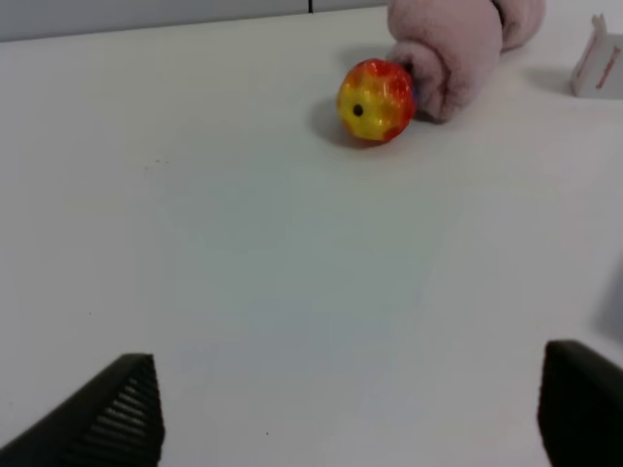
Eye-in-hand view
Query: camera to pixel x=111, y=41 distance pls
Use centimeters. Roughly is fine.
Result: About 62 cm.
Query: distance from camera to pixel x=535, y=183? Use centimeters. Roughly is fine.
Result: About 48 cm.
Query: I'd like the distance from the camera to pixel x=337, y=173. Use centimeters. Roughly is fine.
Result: About 49 cm.
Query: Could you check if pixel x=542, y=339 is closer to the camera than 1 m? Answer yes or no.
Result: Yes.
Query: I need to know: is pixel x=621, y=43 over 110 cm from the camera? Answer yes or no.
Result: No.
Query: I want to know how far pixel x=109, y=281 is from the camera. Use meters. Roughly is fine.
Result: About 0.42 m.
